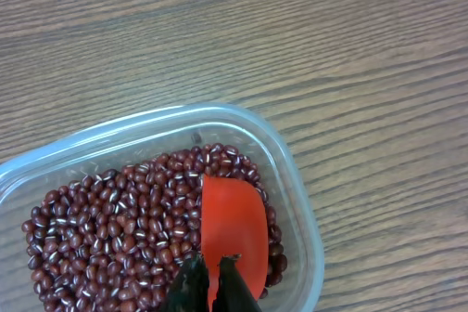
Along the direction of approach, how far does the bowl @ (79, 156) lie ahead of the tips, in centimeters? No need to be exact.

6 centimeters.

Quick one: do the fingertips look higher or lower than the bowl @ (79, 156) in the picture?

In the picture, the fingertips appear lower than the bowl @ (79, 156).

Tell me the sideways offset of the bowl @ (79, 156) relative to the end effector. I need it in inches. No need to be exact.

Something like 3 inches to the left.

